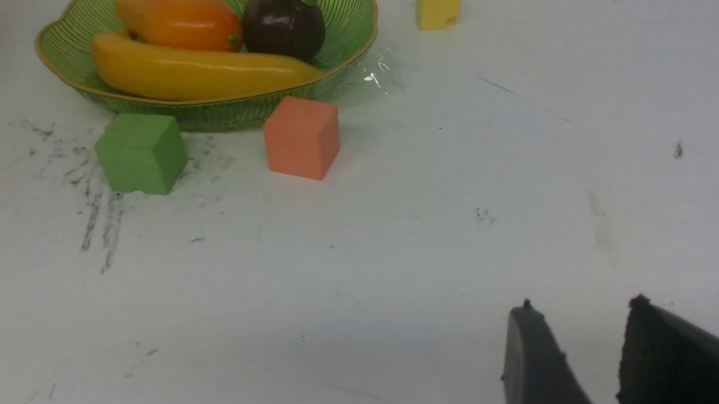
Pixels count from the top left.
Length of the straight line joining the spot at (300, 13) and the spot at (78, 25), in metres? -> 0.180
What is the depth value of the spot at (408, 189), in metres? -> 0.334
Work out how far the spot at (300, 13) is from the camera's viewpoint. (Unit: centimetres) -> 39.0
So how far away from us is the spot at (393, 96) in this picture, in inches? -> 16.3
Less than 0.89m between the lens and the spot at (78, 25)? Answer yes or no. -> Yes
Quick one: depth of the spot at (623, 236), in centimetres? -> 30.2
